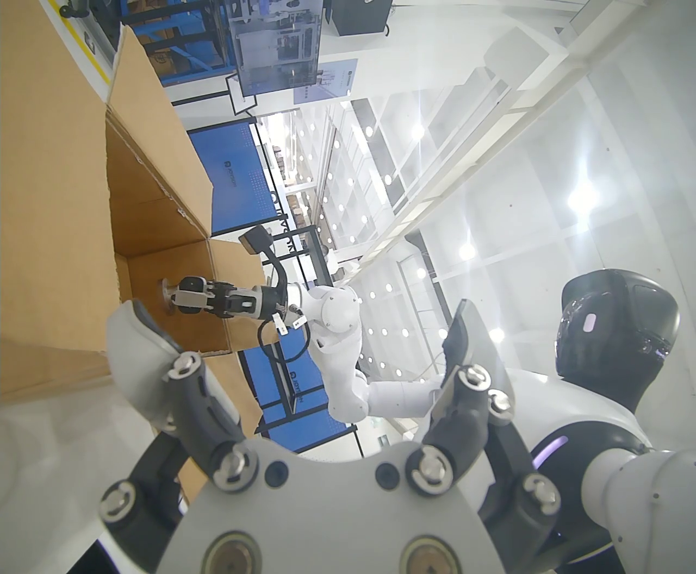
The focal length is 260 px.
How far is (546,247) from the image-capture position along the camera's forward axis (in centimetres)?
464.8

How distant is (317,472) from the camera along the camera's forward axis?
0.199 feet

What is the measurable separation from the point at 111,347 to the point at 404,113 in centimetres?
583.6

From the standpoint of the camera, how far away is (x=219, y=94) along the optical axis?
270.8cm

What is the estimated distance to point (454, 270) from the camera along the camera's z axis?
5730 mm

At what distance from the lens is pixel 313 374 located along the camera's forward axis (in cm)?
334.8

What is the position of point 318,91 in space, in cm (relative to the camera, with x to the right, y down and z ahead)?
(-18.1, -263.8, 333.8)

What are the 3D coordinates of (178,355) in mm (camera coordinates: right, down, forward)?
(-51, 21, 85)

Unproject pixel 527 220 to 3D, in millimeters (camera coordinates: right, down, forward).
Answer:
(3684, -1350, 4783)

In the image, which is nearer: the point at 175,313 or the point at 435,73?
the point at 175,313

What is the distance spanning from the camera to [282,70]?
7.980 feet

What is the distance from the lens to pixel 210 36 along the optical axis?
1.987 metres

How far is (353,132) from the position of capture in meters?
5.031

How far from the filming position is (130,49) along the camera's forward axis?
0.245 m

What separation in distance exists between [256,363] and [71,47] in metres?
2.841

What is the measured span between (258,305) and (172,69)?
3.522 m

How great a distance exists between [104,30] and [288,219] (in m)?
2.364

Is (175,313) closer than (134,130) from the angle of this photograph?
No

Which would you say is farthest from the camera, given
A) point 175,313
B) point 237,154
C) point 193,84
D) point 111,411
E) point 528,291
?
point 528,291

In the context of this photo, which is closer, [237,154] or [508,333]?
[237,154]

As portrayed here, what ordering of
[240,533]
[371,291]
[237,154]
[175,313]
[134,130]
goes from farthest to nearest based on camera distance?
[371,291]
[237,154]
[175,313]
[134,130]
[240,533]

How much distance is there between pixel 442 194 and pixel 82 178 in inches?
246.99

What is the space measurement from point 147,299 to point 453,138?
550.3 cm
